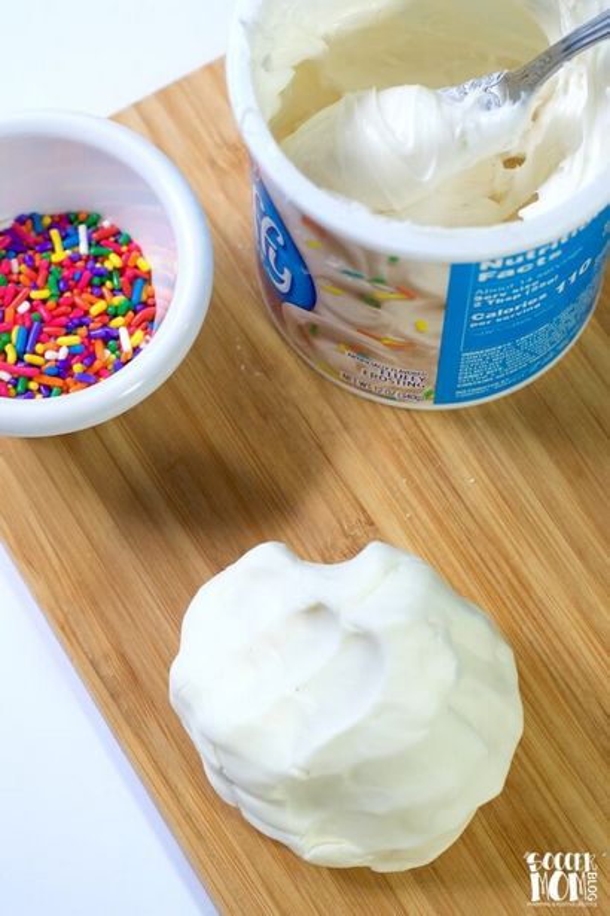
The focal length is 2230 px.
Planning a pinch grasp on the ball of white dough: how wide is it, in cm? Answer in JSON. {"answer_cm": 8.9}
